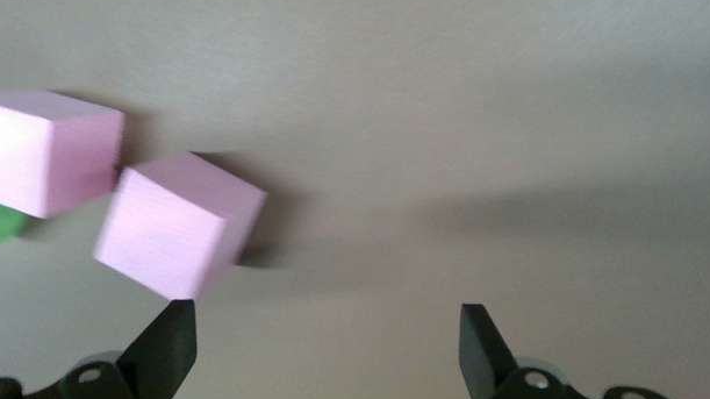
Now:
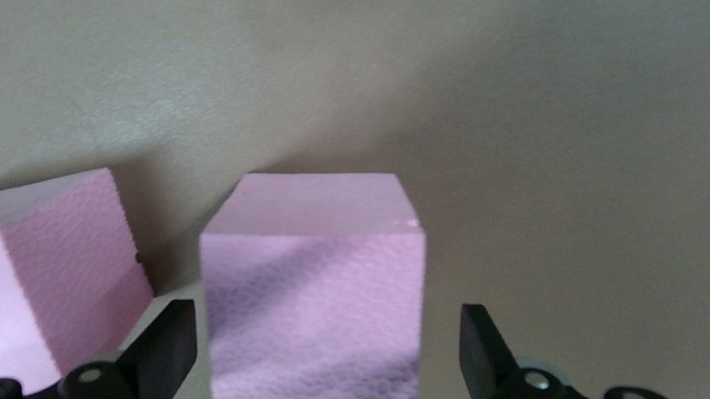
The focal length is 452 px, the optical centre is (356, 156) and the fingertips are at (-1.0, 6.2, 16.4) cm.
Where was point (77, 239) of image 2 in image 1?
[87, 143]
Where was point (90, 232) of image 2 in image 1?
[95, 141]
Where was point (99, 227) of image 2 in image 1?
[101, 141]
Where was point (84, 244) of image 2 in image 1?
[88, 147]
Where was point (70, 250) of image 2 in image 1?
[81, 147]
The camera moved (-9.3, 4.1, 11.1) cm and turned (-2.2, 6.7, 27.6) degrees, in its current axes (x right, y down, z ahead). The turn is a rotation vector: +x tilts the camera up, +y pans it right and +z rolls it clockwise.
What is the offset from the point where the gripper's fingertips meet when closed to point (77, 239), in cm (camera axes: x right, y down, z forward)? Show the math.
Match in image 1: (87, 143)
Lens distortion: small
Corrected for the turn = (87, 143) rotated by (2.2, -6.7, -27.6) degrees = (36, 274)
Disparity in x = 36 − 77 = -41 px
Pixels from centre = 36 − 356 = -320 px
Depth = (focal length × move right − pixels from centre × move ahead) / disparity = (452 × (-9.3) − (-320) × 11.1) / (-41) = (-4203.6 − (-3552)) / (-41) = -651.6 / (-41) = 15.9 cm
Right of the camera ≈ -10.0 cm
Down from the camera ≈ 2.9 cm
From the fingertips = (right, down, depth) − fingertips = (-10.0, 2.9, 15.9) − (-1.0, 6.2, 16.4) = (-9.0, -3.3, -0.5) cm
Would the fingertips close on that exact spot? no
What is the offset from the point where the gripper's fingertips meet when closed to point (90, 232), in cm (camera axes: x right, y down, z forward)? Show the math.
Match in image 1: (95, 141)
Lens distortion: small
Corrected for the turn = (95, 141) rotated by (2.2, -6.7, -27.6) degrees = (43, 267)
Disparity in x = 43 − 90 = -47 px
Pixels from centre = 43 − 356 = -313 px
Depth = (focal length × move right − pixels from centre × move ahead) / disparity = (452 × (-9.3) − (-313) × 11.1) / (-47) = (-4203.6 − (-3474.3)) / (-47) = -729.3 / (-47) = 15.5 cm
Right of the camera ≈ -9.3 cm
Down from the camera ≈ 2.6 cm
From the fingertips = (right, down, depth) − fingertips = (-9.3, 2.6, 15.5) − (-1.0, 6.2, 16.4) = (-8.3, -3.6, -0.9) cm
Would the fingertips close on that exact spot? no
